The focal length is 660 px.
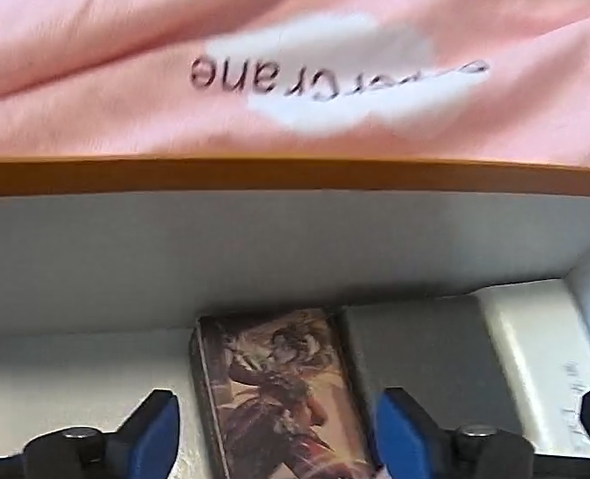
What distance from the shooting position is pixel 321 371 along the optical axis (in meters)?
0.272

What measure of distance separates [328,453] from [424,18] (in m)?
0.269

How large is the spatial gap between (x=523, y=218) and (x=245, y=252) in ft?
0.401

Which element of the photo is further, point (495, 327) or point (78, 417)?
point (495, 327)

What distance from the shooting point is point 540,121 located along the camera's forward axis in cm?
38.5

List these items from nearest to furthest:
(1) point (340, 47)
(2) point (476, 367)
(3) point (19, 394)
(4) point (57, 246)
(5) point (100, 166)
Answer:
(5) point (100, 166)
(4) point (57, 246)
(3) point (19, 394)
(2) point (476, 367)
(1) point (340, 47)

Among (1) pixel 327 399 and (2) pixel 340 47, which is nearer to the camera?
(1) pixel 327 399

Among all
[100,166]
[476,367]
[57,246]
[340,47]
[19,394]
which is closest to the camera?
[100,166]

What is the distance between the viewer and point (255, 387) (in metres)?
0.259

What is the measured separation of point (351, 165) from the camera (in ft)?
0.725

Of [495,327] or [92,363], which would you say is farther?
[495,327]

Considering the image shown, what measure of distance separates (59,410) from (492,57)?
0.313 meters

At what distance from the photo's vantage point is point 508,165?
0.791 feet

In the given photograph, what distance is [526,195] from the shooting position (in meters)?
0.260

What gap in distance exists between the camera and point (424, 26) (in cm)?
38.7

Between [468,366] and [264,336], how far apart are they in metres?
0.092

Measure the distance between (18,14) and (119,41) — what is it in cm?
5.6

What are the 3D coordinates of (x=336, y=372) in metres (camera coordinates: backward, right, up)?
(-0.273, 0.018, -0.056)

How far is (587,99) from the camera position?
39.4 cm

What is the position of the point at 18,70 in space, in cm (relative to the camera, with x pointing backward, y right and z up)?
(-29.6, -13.5, 8.3)

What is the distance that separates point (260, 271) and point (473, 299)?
0.354ft

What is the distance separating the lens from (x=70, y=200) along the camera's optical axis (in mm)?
201

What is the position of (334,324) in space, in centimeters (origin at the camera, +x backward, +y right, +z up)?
(-28.8, 1.7, -3.7)
